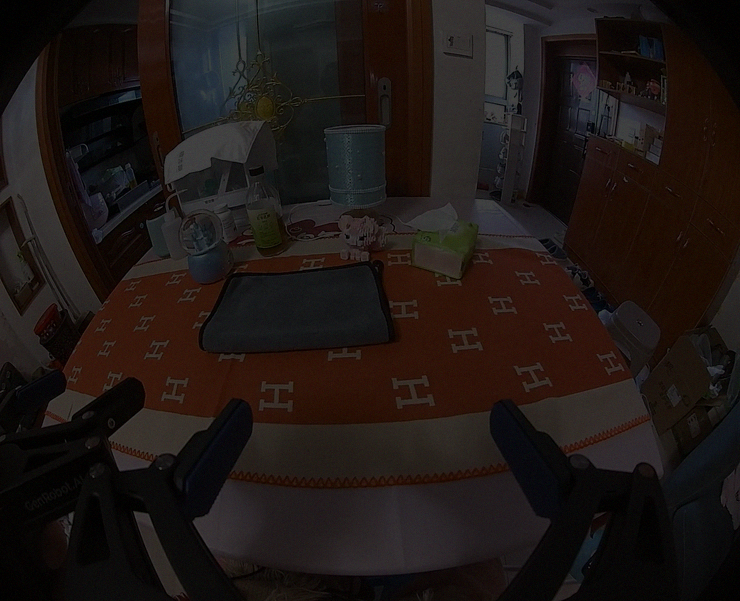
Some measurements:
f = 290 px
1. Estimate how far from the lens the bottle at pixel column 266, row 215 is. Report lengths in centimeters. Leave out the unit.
51.7
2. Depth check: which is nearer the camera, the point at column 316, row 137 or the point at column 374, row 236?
point at column 374, row 236
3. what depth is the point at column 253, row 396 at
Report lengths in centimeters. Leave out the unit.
34.1
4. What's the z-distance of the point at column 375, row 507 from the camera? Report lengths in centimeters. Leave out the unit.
24.3
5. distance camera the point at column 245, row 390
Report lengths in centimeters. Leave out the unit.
34.6
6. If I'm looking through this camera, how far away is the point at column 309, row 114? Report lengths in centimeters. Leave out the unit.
66.3
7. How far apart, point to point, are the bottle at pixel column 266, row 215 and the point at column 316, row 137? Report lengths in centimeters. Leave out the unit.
40.0
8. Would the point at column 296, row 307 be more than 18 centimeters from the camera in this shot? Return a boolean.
true
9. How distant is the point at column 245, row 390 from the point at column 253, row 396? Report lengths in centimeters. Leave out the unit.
1.6
